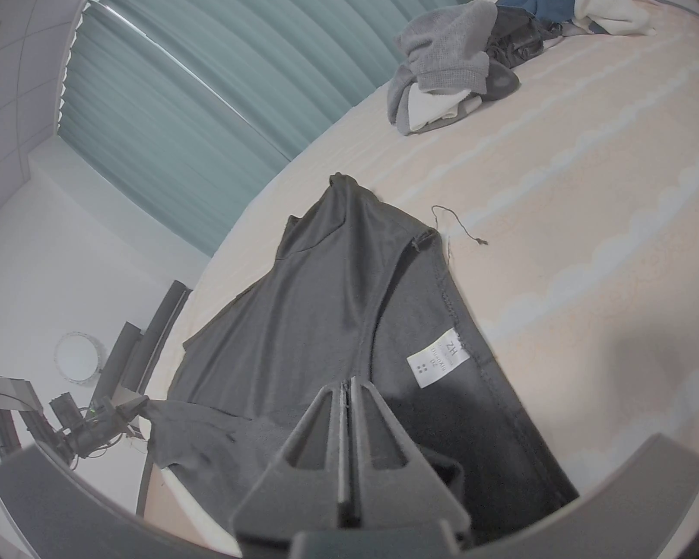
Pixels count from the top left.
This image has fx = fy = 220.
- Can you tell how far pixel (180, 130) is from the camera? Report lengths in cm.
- 124.7 cm, roughly.
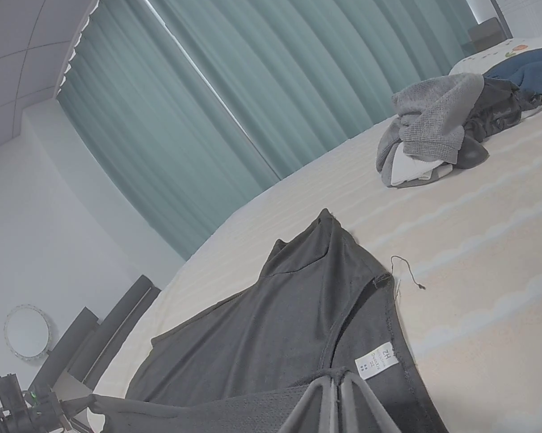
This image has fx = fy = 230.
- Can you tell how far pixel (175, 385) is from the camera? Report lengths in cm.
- 30.2 cm, roughly.
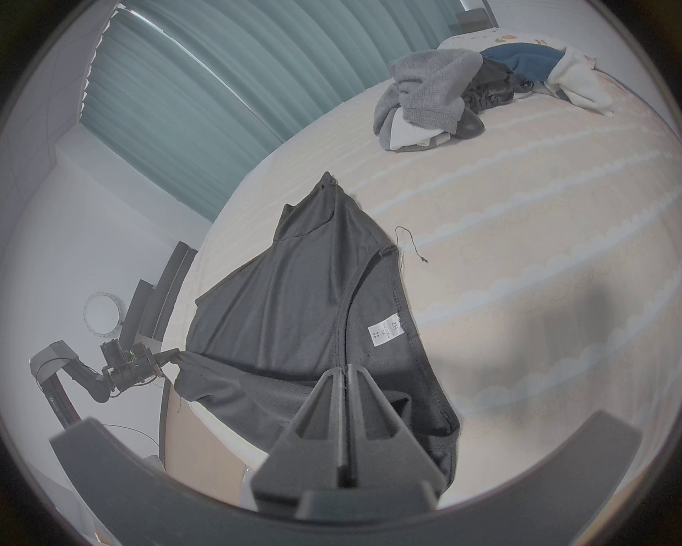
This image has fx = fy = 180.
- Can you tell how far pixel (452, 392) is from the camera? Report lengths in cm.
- 10.9 cm, roughly.
